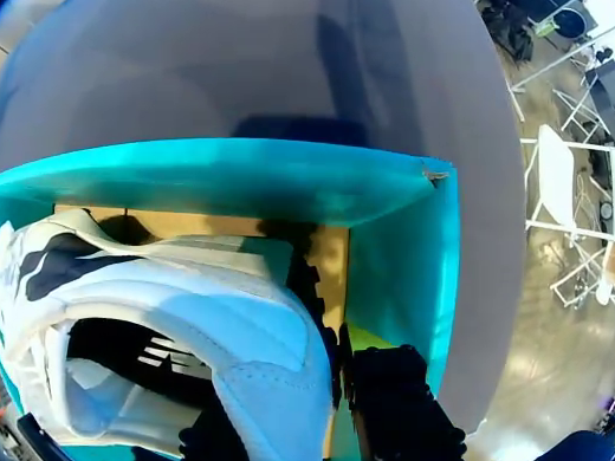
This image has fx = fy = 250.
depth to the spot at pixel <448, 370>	22 cm.
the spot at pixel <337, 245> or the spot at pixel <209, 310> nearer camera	The spot at pixel <209, 310>.
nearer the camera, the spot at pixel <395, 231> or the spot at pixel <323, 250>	The spot at pixel <395, 231>.
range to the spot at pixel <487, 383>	22 cm.
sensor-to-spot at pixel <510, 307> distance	22 cm.
